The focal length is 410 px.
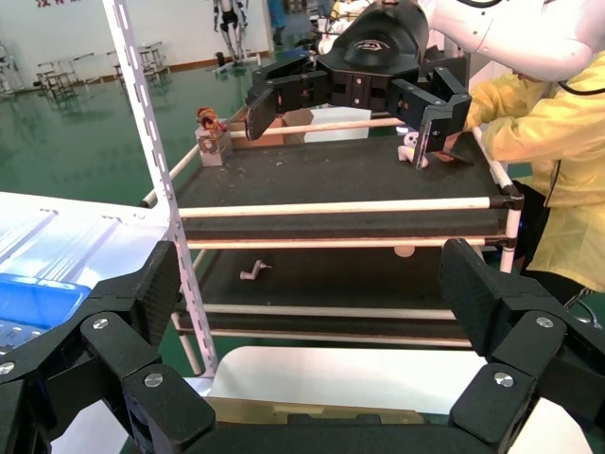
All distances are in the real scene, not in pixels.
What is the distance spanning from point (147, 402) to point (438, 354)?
0.79 meters

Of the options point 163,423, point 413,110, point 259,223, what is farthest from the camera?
point 259,223

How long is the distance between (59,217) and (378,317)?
987 mm

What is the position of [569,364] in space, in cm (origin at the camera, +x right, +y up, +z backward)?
(6.4, -3.3, -10.0)

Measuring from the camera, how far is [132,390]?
0.269 ft

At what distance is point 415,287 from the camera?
4.750 ft

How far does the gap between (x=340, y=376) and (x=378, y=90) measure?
0.55 metres

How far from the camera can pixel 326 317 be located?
134.5 centimetres

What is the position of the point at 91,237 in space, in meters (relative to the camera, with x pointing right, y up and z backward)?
(-0.326, -0.017, -0.618)

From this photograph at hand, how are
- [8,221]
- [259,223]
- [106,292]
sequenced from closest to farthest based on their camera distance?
1. [106,292]
2. [8,221]
3. [259,223]

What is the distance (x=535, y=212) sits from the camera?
4.266 feet

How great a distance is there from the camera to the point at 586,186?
44.20 inches

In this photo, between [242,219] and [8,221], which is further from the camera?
[242,219]

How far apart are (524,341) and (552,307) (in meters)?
0.02

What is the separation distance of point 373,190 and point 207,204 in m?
0.52

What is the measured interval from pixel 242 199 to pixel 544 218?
929 millimetres

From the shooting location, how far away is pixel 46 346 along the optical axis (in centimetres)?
9.7

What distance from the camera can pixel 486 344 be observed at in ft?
0.42

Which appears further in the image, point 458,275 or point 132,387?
point 458,275

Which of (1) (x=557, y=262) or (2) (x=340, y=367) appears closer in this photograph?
(2) (x=340, y=367)

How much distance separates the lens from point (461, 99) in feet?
0.94

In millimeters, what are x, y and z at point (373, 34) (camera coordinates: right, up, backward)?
(57, 154, -333)

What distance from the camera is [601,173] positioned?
3.563 feet
